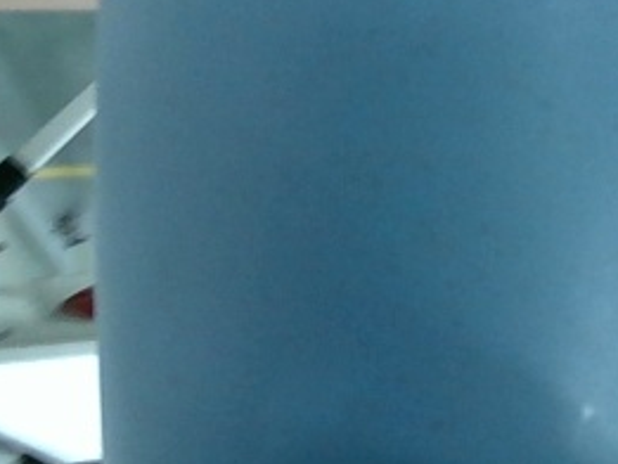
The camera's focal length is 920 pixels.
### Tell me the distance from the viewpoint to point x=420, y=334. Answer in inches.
Around 3.4 inches.

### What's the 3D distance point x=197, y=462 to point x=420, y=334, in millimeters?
About 27 millimeters.

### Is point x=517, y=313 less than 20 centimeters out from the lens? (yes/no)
Yes.

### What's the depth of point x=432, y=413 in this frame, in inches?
3.5 inches or so.

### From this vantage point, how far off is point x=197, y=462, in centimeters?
Approximately 9.6 centimeters.

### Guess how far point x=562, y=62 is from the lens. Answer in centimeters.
I'd say 7.9 centimeters.

